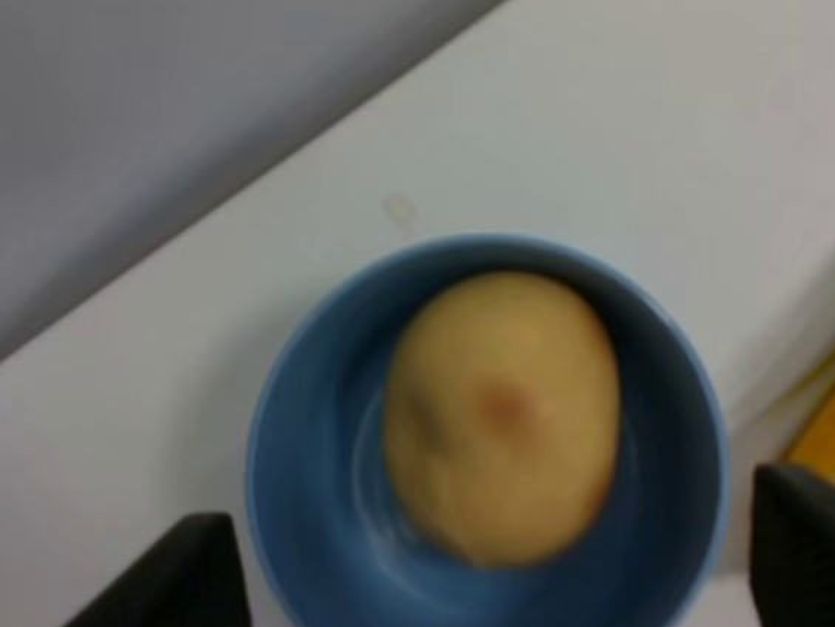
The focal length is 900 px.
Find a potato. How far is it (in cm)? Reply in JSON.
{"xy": [504, 395], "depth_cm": 19.7}
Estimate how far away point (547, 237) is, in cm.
27.9
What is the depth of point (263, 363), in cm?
27.5
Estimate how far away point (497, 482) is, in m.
0.197
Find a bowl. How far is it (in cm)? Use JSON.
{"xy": [373, 595], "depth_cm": 23.4}
